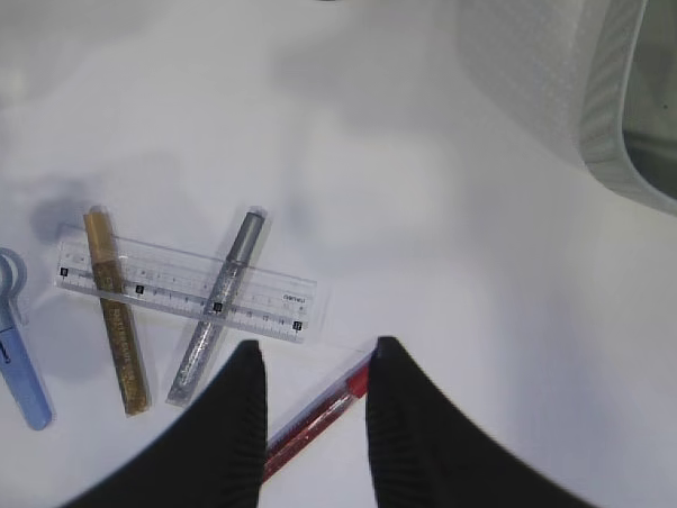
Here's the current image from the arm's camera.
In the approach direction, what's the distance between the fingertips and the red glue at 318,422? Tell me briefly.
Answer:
Approx. 15.9 cm.
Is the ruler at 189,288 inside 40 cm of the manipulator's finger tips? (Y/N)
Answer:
Y
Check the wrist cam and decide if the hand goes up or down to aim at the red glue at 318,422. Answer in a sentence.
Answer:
That's a move down.
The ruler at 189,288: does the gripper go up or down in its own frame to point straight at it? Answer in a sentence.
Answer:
The gripper should go down.
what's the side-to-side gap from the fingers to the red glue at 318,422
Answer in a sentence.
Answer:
That's 0.5 cm to the right.
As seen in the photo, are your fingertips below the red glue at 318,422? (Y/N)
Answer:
N.
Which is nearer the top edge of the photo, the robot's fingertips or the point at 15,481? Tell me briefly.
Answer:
The robot's fingertips are closer to the top edge than the point at 15,481.
